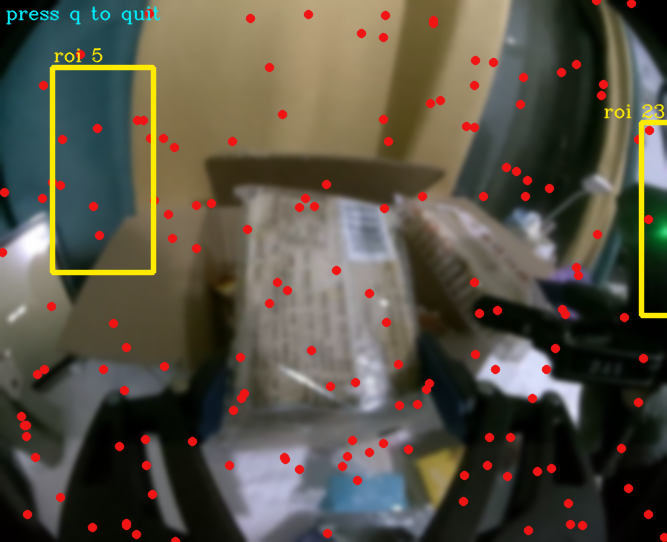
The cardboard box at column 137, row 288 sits 152 mm from the camera.
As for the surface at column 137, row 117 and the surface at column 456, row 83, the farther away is the surface at column 456, row 83.
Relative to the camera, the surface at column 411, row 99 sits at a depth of 270 mm.
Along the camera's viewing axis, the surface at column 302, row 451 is 191 mm out.
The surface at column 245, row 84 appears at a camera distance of 197 mm.
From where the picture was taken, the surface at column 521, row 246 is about 270 mm away.
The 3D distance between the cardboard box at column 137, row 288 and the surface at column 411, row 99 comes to 364 mm.
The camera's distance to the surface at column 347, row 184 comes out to 282 mm.
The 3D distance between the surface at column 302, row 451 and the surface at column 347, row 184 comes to 283 mm.
